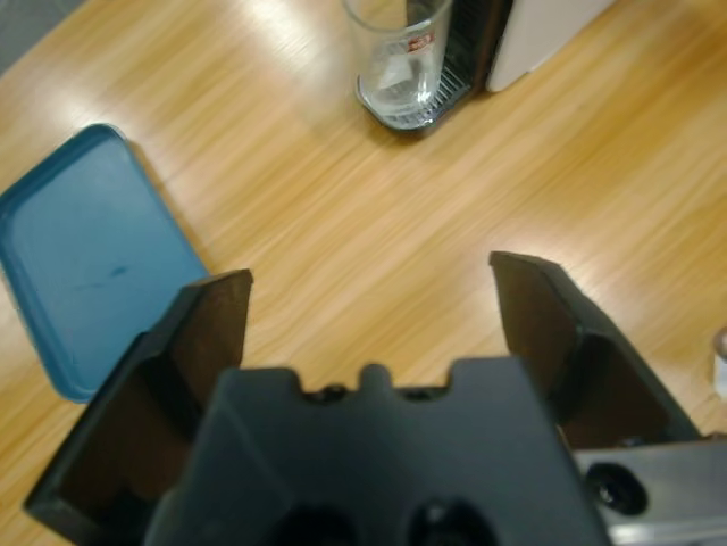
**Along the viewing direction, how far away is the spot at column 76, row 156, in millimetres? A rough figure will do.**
337

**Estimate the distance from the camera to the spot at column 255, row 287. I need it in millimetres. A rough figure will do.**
305

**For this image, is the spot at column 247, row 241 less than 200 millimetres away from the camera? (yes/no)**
no

